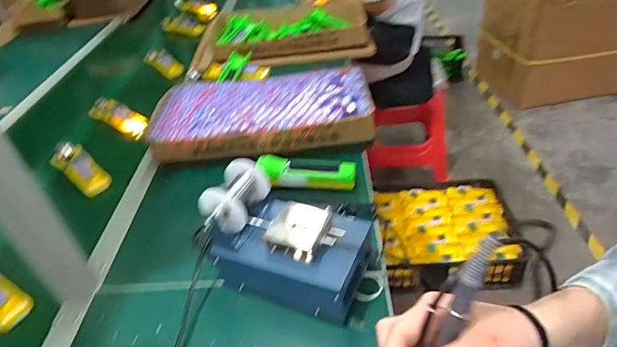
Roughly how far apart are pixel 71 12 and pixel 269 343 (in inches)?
69.36

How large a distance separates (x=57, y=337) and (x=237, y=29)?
90.2 cm

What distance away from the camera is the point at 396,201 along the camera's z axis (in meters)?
1.618

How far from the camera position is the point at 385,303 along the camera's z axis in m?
0.546

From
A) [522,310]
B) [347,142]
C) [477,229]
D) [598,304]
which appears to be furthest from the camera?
[477,229]

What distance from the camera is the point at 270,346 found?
0.516m

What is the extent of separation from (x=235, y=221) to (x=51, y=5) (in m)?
1.802

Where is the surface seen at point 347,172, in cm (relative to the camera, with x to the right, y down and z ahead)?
(6.6, -0.2, 71.7)

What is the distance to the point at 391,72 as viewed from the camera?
160.9 centimetres

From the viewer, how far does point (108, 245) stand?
0.856m

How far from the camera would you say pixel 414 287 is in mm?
1378

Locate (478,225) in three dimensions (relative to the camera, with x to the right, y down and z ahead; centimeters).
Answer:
(59.6, 18.2, 150.8)

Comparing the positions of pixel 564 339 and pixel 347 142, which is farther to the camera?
pixel 347 142

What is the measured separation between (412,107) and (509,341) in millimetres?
1731

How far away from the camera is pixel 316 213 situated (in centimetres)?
55.0

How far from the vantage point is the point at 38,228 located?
5.022ft

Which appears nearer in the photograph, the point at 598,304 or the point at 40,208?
the point at 598,304

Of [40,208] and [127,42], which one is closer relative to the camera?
[40,208]

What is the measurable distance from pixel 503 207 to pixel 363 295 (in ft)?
4.050

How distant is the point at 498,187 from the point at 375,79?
2.212 ft

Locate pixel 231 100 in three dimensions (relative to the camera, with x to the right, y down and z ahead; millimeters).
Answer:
(-158, -150, 885)

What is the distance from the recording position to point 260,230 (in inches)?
21.69

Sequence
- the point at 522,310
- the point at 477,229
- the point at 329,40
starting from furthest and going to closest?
1. the point at 477,229
2. the point at 329,40
3. the point at 522,310
